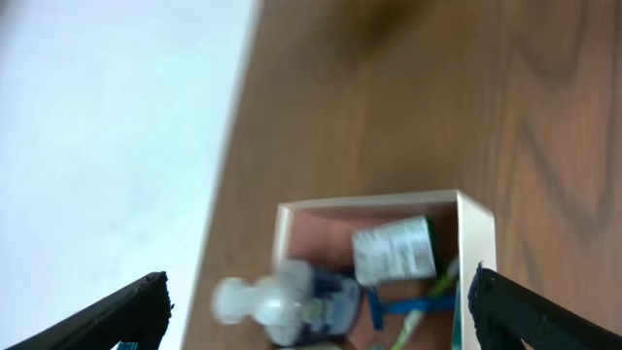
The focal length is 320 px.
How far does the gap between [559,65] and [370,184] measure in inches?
8.72

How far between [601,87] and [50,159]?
652mm

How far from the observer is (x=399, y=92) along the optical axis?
0.41 metres

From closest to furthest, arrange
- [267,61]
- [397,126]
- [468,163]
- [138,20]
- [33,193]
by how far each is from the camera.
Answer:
[468,163] < [397,126] < [33,193] < [138,20] < [267,61]

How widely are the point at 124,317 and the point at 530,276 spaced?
0.30 m

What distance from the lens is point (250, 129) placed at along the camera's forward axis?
0.62 metres

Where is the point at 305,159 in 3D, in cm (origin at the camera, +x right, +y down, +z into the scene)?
(-1.4, -2.4, 49.0)

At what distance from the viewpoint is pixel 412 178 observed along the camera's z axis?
0.36 meters

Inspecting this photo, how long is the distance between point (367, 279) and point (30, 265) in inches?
17.92

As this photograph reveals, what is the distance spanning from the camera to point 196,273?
0.60m

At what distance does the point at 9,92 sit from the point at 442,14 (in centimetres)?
58.1

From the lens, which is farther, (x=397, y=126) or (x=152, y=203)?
(x=152, y=203)

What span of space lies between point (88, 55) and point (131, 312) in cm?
55.6

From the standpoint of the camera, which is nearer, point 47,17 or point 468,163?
point 468,163

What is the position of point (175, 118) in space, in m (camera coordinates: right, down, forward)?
(-0.258, -0.107, 0.585)

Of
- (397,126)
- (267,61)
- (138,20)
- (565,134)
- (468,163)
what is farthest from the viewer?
(267,61)

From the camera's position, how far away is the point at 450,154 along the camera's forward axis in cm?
33.8

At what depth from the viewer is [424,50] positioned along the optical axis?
40.0cm

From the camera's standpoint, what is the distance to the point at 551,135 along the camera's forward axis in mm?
280

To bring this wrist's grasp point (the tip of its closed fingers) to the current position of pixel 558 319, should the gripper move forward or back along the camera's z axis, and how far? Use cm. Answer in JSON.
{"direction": "back", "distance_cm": 3.2}

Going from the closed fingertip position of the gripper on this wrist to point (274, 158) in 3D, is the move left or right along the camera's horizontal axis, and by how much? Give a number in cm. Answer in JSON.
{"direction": "left", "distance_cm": 6.8}

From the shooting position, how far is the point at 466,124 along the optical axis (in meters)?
0.34

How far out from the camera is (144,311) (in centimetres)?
8.5

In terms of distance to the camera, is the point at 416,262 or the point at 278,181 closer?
the point at 416,262

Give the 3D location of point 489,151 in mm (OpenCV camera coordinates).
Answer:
(174, -24, 312)

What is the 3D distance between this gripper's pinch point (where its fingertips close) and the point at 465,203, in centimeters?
18.0

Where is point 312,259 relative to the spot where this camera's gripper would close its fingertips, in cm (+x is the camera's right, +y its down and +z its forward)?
(-0.1, 6.4, 27.7)
